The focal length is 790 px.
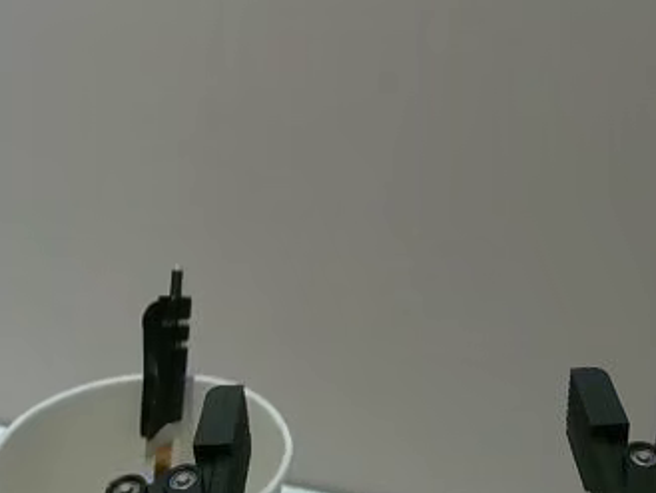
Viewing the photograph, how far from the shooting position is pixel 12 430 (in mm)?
254

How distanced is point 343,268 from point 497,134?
3.75 inches

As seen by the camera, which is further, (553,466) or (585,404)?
(553,466)

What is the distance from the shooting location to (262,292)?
38.4 centimetres

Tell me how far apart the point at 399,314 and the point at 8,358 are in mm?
221

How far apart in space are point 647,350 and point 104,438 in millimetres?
220

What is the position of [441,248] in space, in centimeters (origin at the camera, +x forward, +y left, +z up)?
(34.7, -5.1, -0.1)

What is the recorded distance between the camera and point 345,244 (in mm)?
361

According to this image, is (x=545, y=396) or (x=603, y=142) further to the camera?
(x=545, y=396)

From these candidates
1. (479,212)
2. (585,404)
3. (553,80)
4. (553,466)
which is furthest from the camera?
(553,466)

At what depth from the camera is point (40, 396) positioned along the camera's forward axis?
17.54 inches

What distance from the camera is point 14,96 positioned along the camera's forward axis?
1.272ft

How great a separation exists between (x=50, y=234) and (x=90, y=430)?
0.524 feet

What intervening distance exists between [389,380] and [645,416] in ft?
0.381

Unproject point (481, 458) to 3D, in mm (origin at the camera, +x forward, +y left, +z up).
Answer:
(378, -73, -99)

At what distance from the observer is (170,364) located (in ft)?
0.909

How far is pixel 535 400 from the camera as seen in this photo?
35.9 centimetres

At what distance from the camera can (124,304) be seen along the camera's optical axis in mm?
410

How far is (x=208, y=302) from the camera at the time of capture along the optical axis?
1.294ft

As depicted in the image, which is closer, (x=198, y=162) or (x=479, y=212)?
(x=479, y=212)

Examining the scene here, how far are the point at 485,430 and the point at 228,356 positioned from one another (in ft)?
0.428

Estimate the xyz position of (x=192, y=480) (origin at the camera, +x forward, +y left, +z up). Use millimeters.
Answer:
(145, 23, -41)

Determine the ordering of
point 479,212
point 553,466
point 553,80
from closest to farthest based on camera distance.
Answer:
point 553,80, point 479,212, point 553,466
